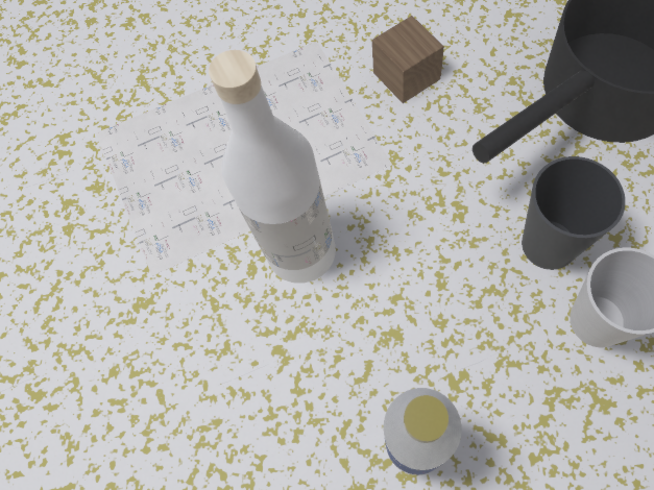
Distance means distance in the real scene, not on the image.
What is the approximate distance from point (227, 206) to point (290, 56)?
22.3 centimetres

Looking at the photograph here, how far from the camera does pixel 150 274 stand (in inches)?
26.20

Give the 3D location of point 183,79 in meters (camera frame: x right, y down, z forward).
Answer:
(-0.181, -0.209, 0.769)

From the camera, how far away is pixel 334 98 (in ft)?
2.409

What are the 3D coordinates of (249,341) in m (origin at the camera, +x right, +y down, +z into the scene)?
(-0.080, 0.100, 0.623)

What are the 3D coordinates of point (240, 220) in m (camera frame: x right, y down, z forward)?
(-0.097, -0.028, 0.680)

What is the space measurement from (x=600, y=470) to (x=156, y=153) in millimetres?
593

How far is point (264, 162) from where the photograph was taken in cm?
44.6

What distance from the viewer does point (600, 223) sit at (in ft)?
1.839

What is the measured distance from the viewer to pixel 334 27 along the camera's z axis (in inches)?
30.69

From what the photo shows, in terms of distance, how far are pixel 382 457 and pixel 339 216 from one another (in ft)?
0.861

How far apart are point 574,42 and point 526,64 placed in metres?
0.070

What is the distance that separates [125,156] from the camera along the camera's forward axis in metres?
0.730

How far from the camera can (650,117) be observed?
622 millimetres

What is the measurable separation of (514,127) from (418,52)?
0.177 metres

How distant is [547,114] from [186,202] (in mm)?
408

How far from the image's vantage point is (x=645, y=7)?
26.71 inches

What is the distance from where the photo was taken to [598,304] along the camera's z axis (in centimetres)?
59.3
